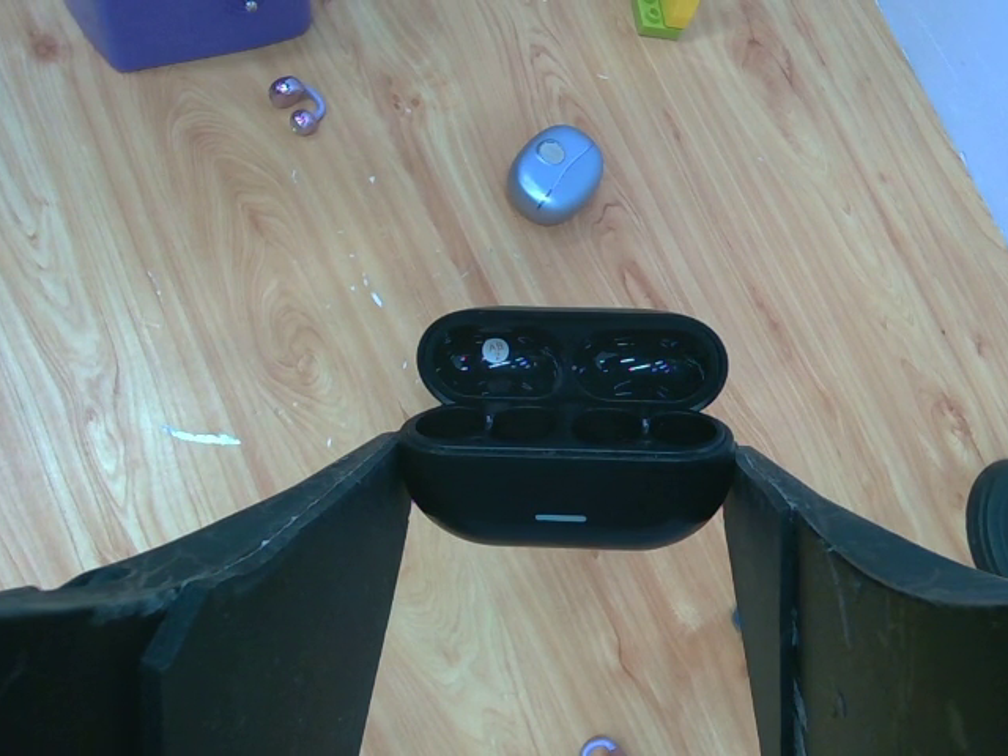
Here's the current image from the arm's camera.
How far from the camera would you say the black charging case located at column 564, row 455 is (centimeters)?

12.3

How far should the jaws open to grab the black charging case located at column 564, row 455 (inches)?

2.5

